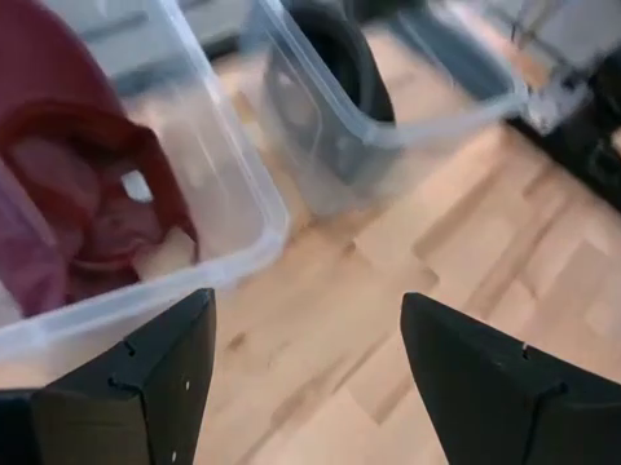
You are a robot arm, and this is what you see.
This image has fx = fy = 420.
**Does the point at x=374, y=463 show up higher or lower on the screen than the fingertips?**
lower

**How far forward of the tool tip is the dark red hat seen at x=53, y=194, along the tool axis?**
21.7 centimeters

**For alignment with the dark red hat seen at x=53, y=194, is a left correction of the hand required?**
yes

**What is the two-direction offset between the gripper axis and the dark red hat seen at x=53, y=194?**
18.3 centimeters to the left, then 2.4 centimeters down

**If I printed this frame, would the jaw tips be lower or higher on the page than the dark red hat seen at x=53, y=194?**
lower

